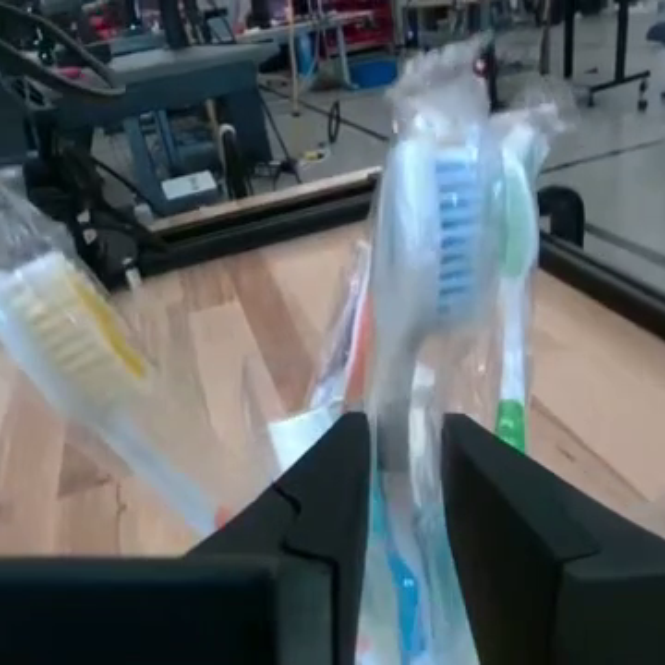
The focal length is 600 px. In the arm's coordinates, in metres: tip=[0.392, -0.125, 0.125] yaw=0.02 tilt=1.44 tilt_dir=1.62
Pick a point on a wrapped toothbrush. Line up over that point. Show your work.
Wrapped toothbrush: at (444, 205)
Spot straight below the gripper: (405, 436)
Offset right in the image ~ 0.011 m
Offset up in the image ~ 0.005 m
Image right, in the arm's axes = (cos(yaw), sin(yaw)) = (cos(0.02), sin(0.02)) = (1.000, 0.020)
Image up, in the arm's axes = (-sin(yaw), cos(yaw)) = (-0.020, 1.000)
Move = offset right * image right + offset up * image up = 0.011 * (1.000, 0.020) + 0.005 * (-0.020, 1.000) = (0.011, 0.005) m
Target = tip + move = (0.392, -0.125) + (0.011, 0.005) = (0.403, -0.120) m
Length of the move = sqrt(0.011**2 + 0.005**2) = 0.012 m
Lined up to begin with (within 0.02 m)? 0.012 < 0.02, so yes
